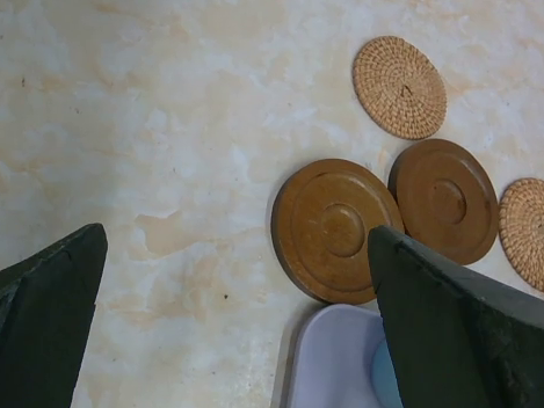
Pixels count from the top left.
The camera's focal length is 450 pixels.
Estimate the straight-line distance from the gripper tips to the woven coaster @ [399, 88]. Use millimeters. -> roughly 303 mm
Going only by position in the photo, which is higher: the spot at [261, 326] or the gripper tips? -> The gripper tips are higher in the photo.
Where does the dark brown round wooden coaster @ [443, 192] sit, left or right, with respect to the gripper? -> Right.
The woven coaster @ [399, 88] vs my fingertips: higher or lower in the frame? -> The woven coaster @ [399, 88] is higher in the frame.
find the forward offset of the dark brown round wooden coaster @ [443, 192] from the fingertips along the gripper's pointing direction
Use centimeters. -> 15.8 cm along the approach axis.
